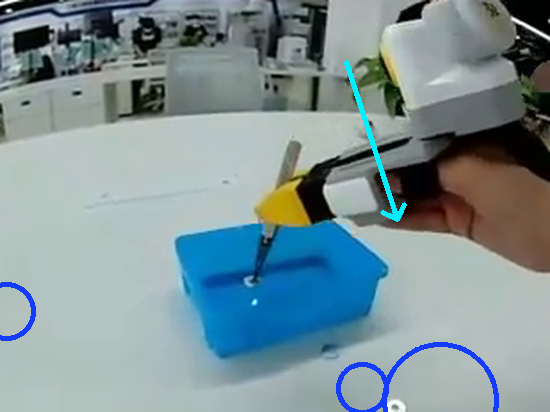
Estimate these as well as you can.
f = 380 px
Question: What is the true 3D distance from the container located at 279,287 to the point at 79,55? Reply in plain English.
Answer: roughly 196.0 in

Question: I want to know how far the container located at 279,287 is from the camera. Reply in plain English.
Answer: Somewhere near 14.7 in.

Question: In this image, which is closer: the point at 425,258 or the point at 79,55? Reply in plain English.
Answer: The point at 425,258 is closer.

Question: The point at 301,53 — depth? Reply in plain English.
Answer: It's about 125.8 in away.

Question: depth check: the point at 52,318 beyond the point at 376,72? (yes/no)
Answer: no

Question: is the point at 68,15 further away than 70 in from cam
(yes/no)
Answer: yes

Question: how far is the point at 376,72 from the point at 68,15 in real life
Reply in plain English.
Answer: Estimated: 194.4 in.

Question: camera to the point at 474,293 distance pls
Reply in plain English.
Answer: That's 15.0 in.

